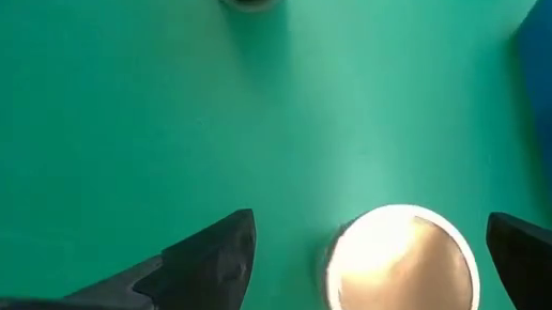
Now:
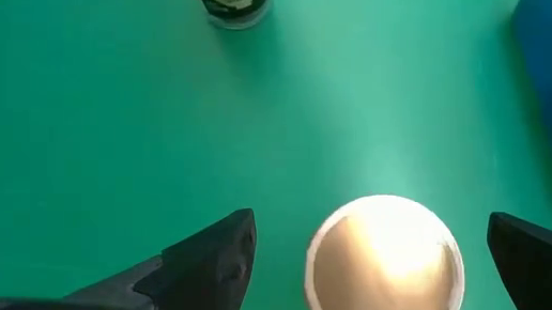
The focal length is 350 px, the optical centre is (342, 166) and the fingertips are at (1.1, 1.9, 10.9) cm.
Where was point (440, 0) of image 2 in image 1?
[449, 8]
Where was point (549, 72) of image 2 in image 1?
[548, 90]
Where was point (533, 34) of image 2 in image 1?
[536, 53]
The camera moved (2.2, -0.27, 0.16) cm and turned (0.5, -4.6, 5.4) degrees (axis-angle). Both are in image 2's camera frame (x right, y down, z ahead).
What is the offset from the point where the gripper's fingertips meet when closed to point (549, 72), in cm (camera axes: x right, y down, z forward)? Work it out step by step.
In image 1: (548, 90)
Lens distortion: small
Corrected for the turn = (548, 90) rotated by (-0.5, 4.6, -5.4) degrees = (579, 68)
Shift in x = 579 − 549 = 30 px
Pixels from centre = 579 − 342 = 237 px
Depth = (focal length × move right − pixels from centre × move ahead) ÷ shift = (350 × 2.2 − 237 × 0.16) ÷ 30 = (770 − 37.92) ÷ 30 = 732.08 ÷ 30 = 24.4 cm
Right of the camera ≈ 14.6 cm
Down from the camera ≈ -6.6 cm
From the fingertips = (right, down, depth) − fingertips = (14.6, -6.6, 24.4) − (1.1, 1.9, 10.9) = (13.5, -8.5, 13.5) cm
Between the fingers? no
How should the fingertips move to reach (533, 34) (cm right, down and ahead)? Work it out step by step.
In image 1: (536, 53)
Lens distortion: small
Corrected for the turn = (536, 53) rotated by (-0.5, 4.6, -5.4) degrees = (562, 31)
Shift in x = 562 − 533 = 29 px
Pixels from centre = 562 − 342 = 220 px
Depth = (focal length × move right − pixels from centre × move ahead) ÷ shift = (350 × 2.2 − 220 × 0.16) ÷ 29 = (770 − 35.2) ÷ 29 = 734.8 ÷ 29 = 25.3 cm
Right of the camera ≈ 14.0 cm
Down from the camera ≈ -9.6 cm
From the fingertips = (right, down, depth) − fingertips = (14.0, -9.6, 25.3) − (1.1, 1.9, 10.9) = (12.9, -11.5, 14.4) cm
Between the fingers? no
